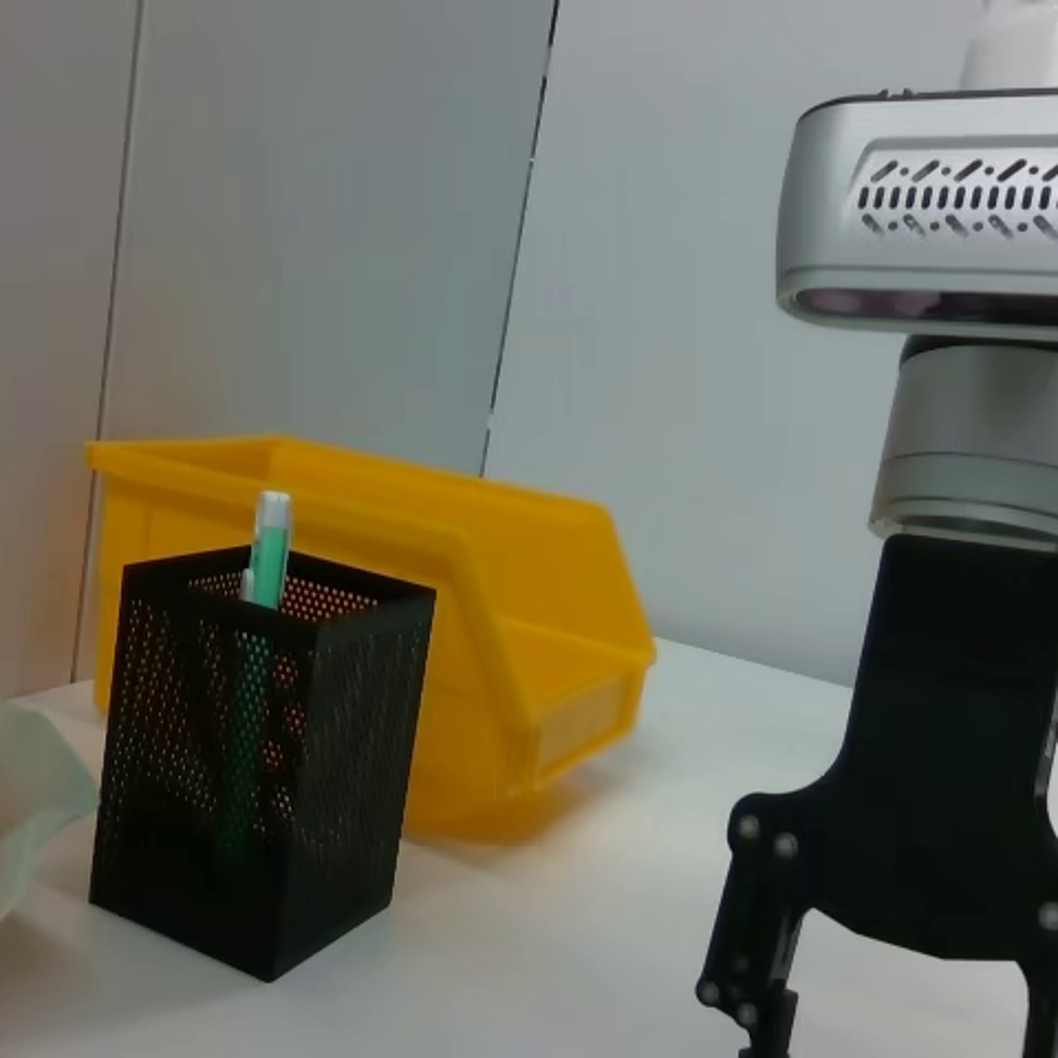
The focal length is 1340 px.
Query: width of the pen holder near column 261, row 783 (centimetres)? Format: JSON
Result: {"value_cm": 9.8}
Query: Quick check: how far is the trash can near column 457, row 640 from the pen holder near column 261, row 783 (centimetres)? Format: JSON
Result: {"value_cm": 12.4}
